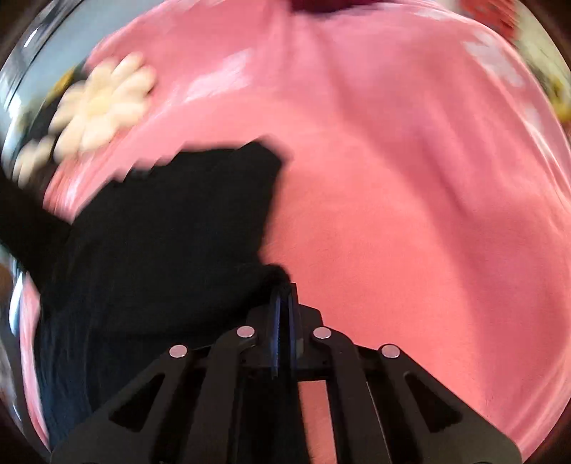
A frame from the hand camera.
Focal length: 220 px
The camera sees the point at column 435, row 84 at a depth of 190mm.
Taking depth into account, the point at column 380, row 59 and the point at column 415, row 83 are 91mm apart.
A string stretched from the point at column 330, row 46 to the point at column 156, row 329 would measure 599mm.
